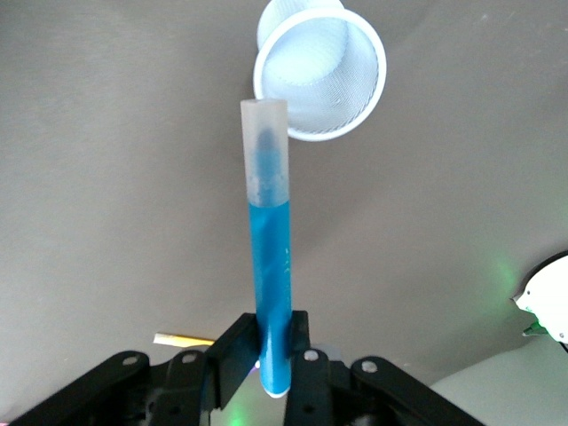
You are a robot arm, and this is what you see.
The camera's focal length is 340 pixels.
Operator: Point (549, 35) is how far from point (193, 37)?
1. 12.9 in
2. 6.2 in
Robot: 1
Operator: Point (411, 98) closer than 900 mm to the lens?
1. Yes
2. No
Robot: 1
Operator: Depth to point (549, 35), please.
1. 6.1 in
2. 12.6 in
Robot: 2
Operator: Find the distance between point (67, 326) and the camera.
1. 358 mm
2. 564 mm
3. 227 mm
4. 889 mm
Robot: 2
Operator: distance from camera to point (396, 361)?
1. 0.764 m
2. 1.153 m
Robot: 1
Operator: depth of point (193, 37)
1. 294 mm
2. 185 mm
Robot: 1
